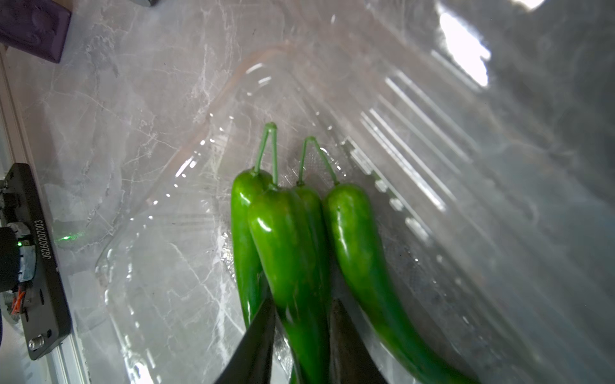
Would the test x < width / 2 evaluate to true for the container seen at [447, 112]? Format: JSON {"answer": "no"}
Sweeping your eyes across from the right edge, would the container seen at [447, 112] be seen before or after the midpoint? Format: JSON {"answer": "before"}
